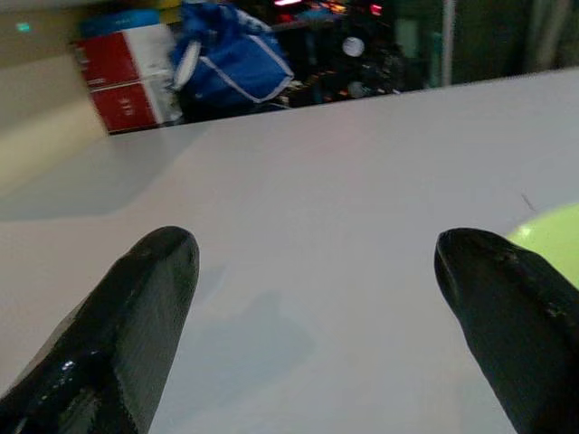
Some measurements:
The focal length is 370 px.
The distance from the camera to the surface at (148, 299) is 70 millimeters.
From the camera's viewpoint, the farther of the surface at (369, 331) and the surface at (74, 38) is the surface at (74, 38).
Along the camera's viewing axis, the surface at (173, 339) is 85 millimeters out.
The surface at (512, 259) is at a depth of 75 millimeters.
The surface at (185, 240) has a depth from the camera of 92 millimeters.
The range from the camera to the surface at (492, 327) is 77 millimeters.
